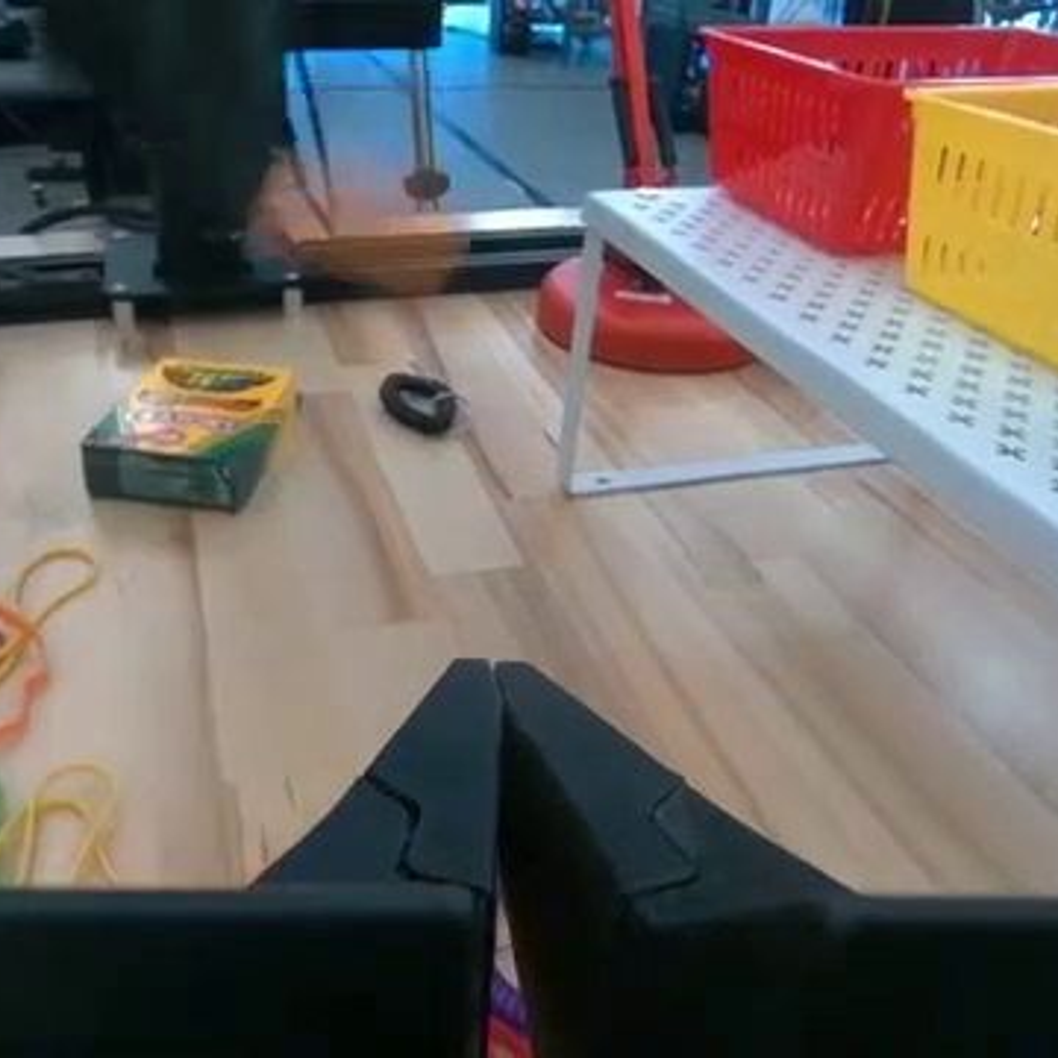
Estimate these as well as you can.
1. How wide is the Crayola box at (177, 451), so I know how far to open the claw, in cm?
The Crayola box at (177, 451): about 8.1 cm.
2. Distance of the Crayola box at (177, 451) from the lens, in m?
Around 0.423 m.
